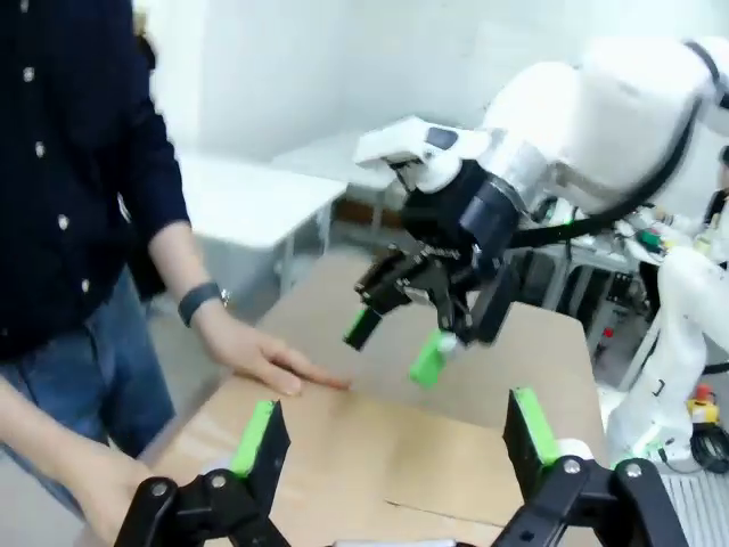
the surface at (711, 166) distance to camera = 245.5 cm
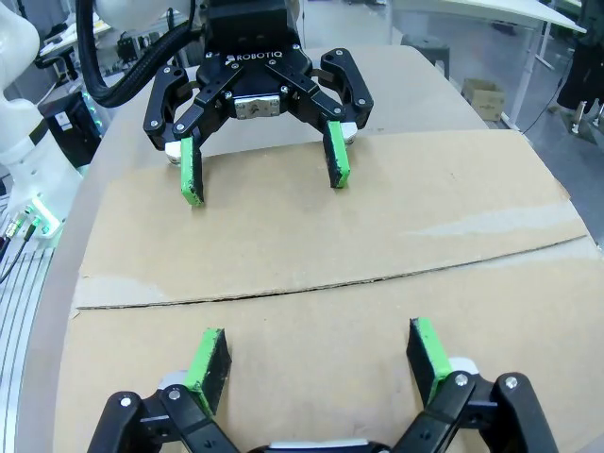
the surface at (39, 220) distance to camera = 50.7 cm
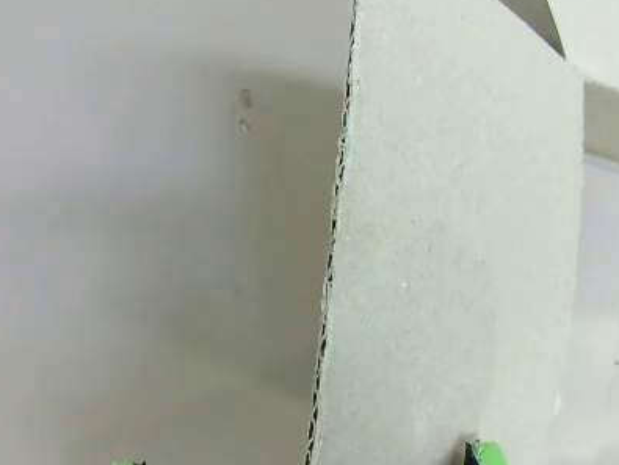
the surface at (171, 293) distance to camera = 25.7 cm
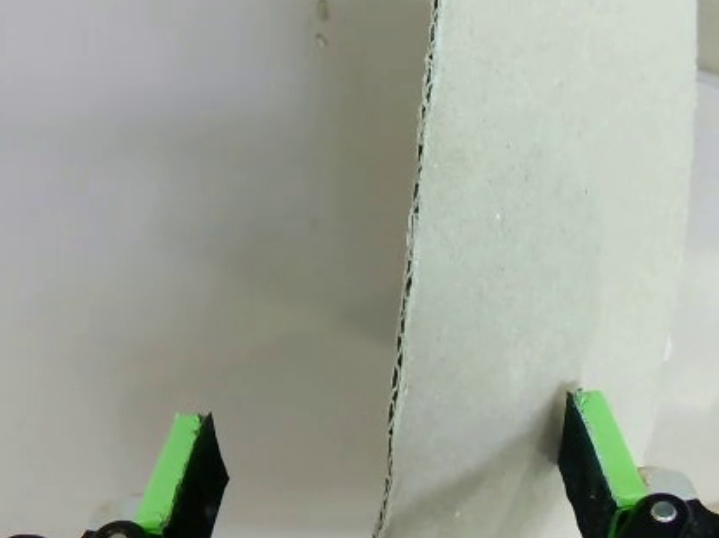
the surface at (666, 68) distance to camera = 15.7 cm
